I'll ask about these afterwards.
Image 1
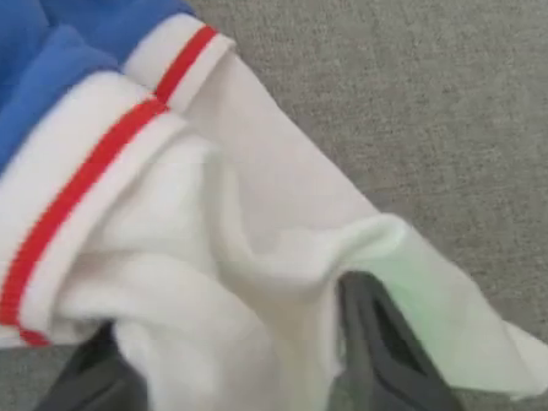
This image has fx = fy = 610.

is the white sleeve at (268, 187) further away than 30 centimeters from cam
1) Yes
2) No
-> 2
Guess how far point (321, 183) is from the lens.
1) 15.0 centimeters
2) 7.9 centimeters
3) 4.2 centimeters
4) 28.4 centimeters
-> 1
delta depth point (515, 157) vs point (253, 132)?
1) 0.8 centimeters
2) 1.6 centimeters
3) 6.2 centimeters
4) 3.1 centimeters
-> 4
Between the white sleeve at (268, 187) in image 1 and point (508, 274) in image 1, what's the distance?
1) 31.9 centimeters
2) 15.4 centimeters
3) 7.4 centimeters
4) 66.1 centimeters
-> 3
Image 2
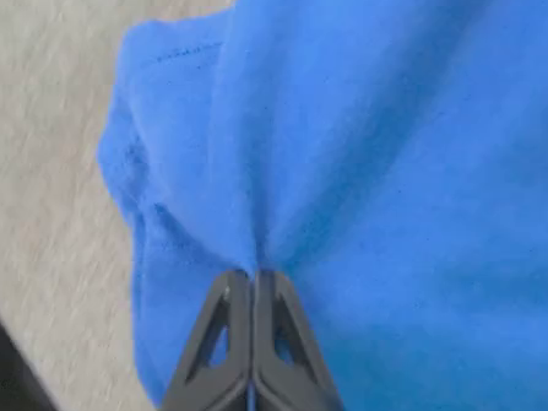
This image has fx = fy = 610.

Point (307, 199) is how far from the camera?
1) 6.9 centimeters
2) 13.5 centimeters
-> 2
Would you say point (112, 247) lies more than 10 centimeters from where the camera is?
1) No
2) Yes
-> 2
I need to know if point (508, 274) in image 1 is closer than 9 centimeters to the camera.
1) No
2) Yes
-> 1
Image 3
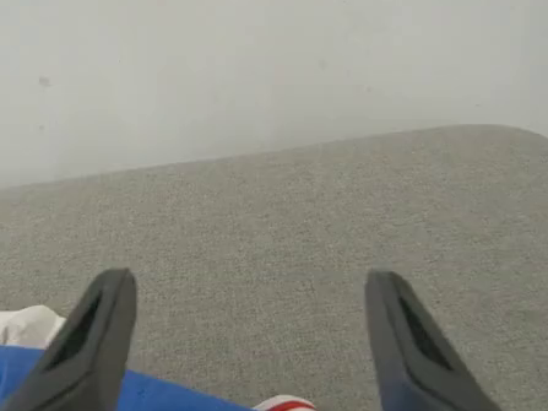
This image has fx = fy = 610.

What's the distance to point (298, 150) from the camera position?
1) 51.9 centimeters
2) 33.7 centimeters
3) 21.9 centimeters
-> 1
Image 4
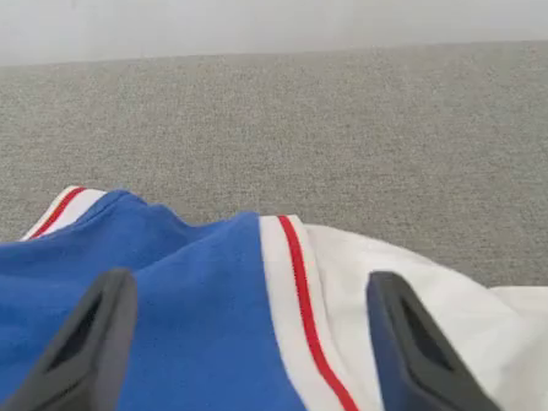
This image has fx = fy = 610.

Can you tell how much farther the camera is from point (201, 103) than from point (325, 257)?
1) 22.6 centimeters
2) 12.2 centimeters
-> 2
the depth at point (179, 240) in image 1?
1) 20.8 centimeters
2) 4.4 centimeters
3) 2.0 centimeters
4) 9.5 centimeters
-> 4
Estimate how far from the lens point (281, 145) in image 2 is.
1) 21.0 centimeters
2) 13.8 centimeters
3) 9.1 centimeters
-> 2
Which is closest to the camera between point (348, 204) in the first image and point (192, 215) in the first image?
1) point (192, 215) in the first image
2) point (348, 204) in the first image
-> 1
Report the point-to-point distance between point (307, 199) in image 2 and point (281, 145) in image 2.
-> 1.4 centimeters
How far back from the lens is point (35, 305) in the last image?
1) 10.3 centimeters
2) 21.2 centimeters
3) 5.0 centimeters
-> 2
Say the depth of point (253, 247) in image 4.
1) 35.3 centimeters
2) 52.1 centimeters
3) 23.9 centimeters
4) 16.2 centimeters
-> 3
